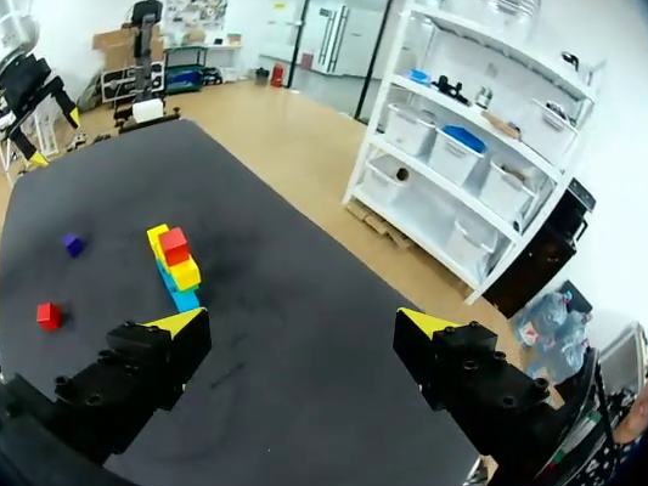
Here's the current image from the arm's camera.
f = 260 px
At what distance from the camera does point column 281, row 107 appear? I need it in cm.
approx. 300.1 cm
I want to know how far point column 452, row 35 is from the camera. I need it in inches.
approx. 43.4 in
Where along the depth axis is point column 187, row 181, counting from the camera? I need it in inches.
approx. 20.2 in
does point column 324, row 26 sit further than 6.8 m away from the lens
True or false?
false
